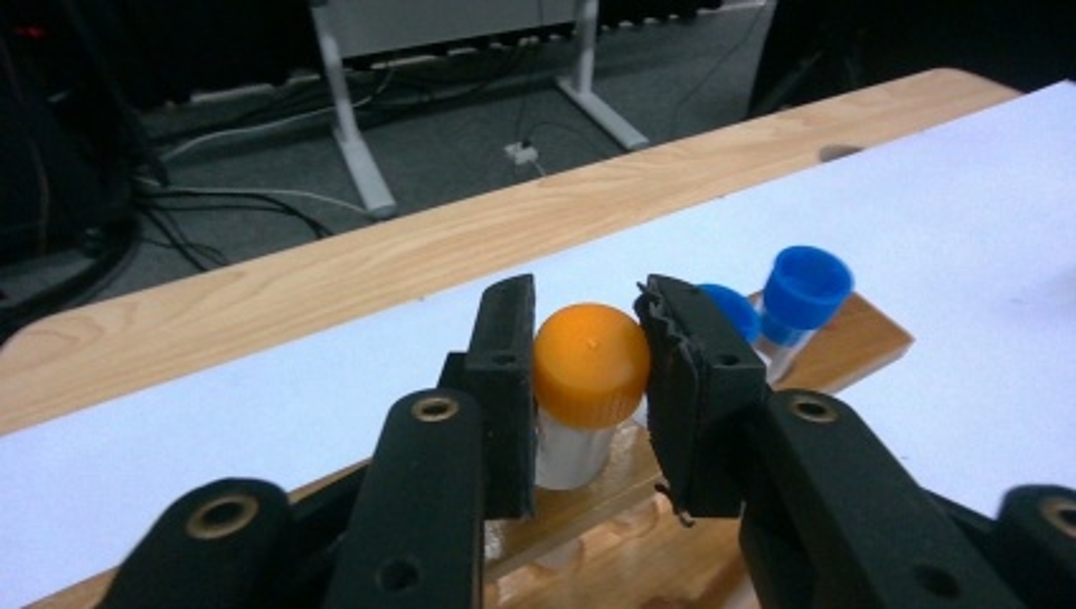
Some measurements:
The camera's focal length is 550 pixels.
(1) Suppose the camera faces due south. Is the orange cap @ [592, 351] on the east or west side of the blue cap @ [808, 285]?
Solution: east
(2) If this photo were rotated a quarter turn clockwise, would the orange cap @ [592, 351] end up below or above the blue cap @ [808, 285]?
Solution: above
